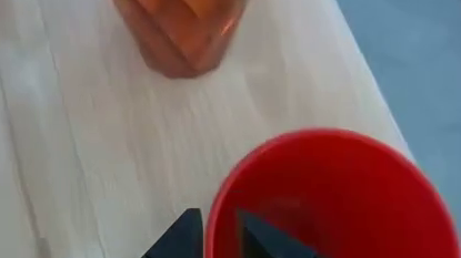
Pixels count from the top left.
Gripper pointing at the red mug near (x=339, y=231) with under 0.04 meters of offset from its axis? No
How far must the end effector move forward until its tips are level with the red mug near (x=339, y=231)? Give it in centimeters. 5.5 centimeters in the pointing direction.
